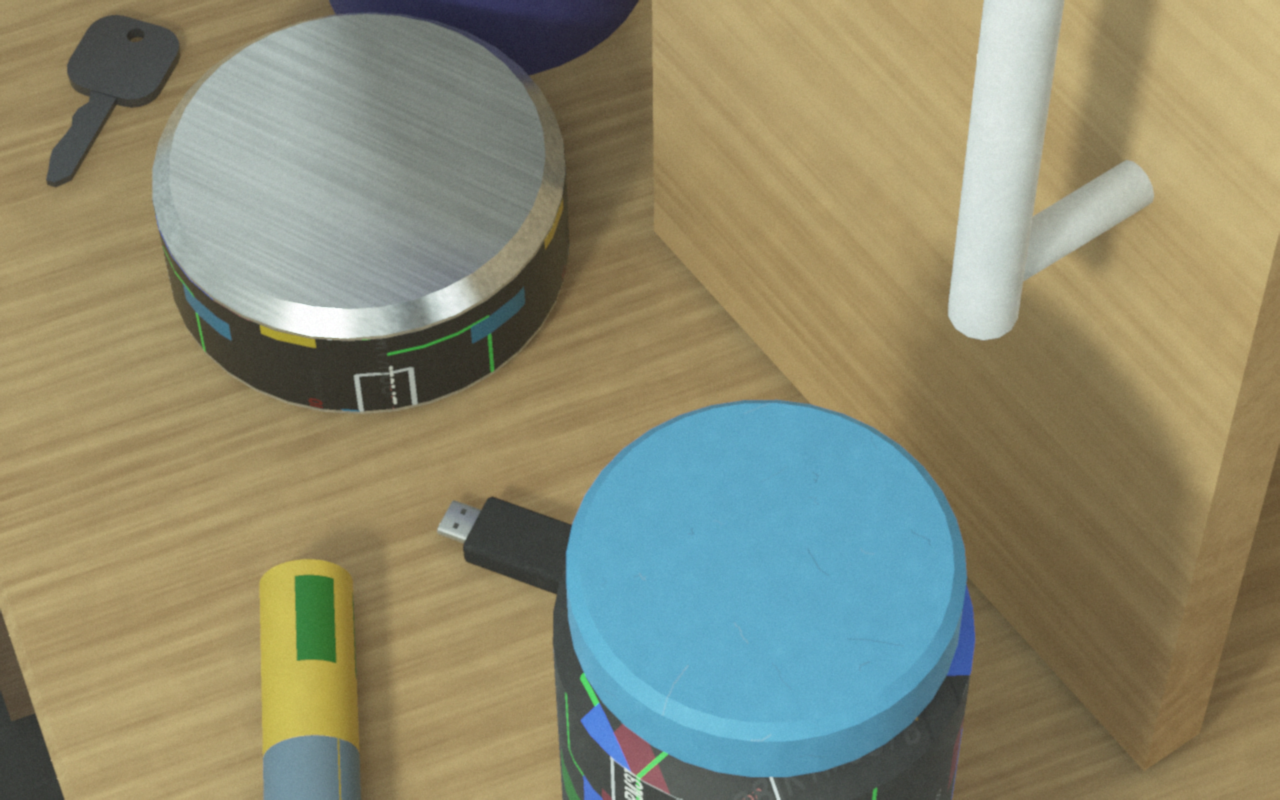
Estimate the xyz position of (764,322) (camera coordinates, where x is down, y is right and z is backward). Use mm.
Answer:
(-16, 26, -673)

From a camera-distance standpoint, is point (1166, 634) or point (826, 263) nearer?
point (1166, 634)

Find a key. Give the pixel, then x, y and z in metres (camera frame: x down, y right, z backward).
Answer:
[111,82], at (-0.070, -0.117, -0.724)

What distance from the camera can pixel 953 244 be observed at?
22.84 inches

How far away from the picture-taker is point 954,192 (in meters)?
0.569

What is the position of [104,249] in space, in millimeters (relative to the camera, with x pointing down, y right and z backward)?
(-32, -115, -702)

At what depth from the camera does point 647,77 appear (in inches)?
28.63

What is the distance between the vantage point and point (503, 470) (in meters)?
0.669

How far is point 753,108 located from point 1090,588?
0.111 meters

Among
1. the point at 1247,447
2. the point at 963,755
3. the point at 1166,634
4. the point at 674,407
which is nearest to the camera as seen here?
the point at 1247,447

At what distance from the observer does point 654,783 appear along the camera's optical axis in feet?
1.610

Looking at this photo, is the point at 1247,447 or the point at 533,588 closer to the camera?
the point at 1247,447

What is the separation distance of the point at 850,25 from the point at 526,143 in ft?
0.389

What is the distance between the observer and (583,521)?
49.4cm

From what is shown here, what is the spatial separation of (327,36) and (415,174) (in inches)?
1.65

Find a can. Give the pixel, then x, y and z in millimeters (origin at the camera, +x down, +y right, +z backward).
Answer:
[363,211], at (-38, -56, -663)

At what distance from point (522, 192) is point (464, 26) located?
2.47 inches

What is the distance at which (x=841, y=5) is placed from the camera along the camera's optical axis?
0.570 m

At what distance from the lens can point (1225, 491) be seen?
1.795ft
